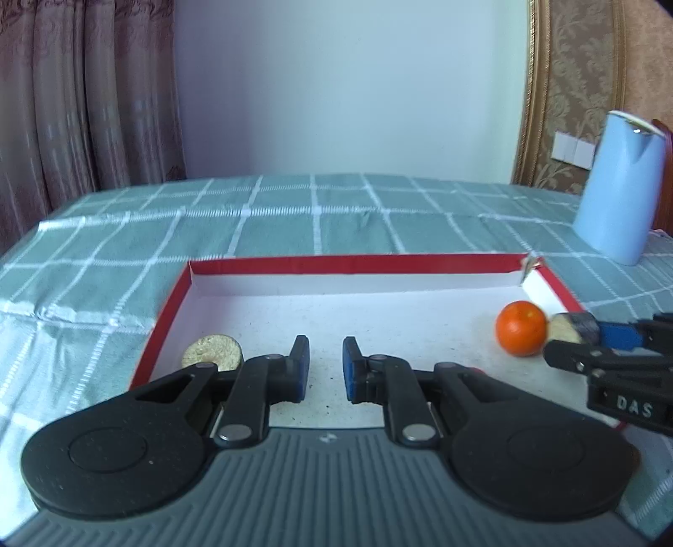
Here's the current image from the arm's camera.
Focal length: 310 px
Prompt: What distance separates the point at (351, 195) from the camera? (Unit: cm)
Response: Relative to the camera, the point at (351, 195) sits at a depth of 45.2 centimetres.

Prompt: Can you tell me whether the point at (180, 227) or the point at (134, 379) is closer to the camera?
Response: Of the point at (180, 227) and the point at (134, 379), nearest the camera position is the point at (134, 379).

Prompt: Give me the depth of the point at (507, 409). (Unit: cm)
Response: The camera sees the point at (507, 409) at a depth of 6.2 centimetres.

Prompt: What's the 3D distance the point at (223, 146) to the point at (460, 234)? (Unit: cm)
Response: The real-world distance between the point at (223, 146) and the point at (460, 234) is approximately 99.2 centimetres.

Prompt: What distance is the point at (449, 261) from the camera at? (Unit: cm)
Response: The z-distance from the camera to the point at (449, 261) is 25.7 centimetres.

